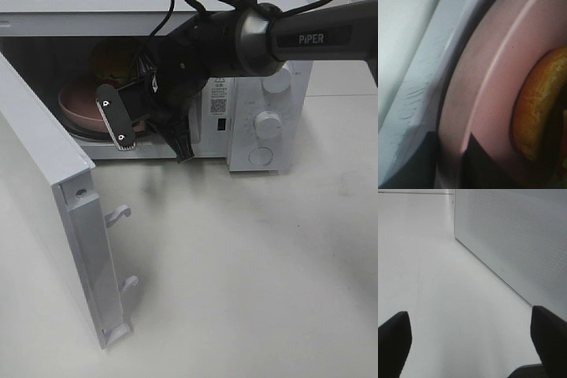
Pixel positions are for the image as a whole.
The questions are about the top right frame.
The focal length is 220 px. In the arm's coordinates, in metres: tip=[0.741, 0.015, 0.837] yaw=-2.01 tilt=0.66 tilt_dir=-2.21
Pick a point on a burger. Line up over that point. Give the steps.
Burger: pixel (542, 98)
Where the gripper would land: (420, 123)
Gap right in the picture ≈ 0.092 m
Gap up in the picture ≈ 0.000 m
Picture right, in the arm's axes = (cos(yaw), sin(yaw)) = (cos(-2.01), sin(-2.01)) = (-0.425, -0.905)
Picture up, in the arm's axes = (-sin(yaw), cos(yaw)) = (0.905, -0.425)
Move = gap right * picture right + gap up * picture up = 0.092 * (-0.425, -0.905) + 0.000 * (0.905, -0.425) = (-0.039, -0.083) m
Target = tip + move = (0.741, 0.015) + (-0.039, -0.083) = (0.702, -0.068) m
Distance to move = sqrt((-0.039)^2 + (-0.083)^2) = 0.092 m
Lined up before the move (within 0.02 m)? 0.092 >= 0.02, so no
